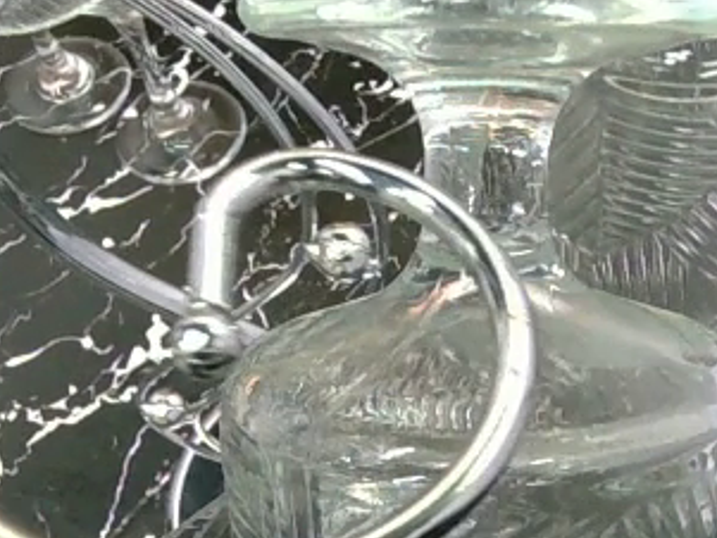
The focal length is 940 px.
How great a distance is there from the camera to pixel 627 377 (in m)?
0.103

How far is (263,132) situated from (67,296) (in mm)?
136

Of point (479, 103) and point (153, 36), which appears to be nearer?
point (479, 103)

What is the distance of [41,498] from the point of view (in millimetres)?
440

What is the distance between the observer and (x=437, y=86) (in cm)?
10.1

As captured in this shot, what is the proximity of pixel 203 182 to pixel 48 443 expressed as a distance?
0.159 meters

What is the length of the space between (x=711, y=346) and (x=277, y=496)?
0.184 ft

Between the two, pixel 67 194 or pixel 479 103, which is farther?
pixel 67 194

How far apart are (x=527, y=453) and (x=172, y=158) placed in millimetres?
459

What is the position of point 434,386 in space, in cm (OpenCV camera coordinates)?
(0.8, 1.3, 10.3)

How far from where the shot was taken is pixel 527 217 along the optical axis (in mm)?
106

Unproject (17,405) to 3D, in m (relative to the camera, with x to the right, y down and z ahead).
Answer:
(-0.160, 0.067, 0.468)

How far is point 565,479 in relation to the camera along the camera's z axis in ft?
0.314

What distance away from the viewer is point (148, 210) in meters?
0.520

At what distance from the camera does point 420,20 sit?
98 mm

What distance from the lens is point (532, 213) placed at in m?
0.106

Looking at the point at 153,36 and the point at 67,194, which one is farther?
the point at 153,36

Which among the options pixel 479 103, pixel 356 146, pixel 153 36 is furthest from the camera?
pixel 153 36

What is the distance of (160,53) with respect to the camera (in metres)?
0.577

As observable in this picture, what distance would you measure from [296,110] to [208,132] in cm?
4.9

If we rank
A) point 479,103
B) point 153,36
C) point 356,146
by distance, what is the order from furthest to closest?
1. point 153,36
2. point 356,146
3. point 479,103

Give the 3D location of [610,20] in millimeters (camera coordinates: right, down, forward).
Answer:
(26, -25, 96)

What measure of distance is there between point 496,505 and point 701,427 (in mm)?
27
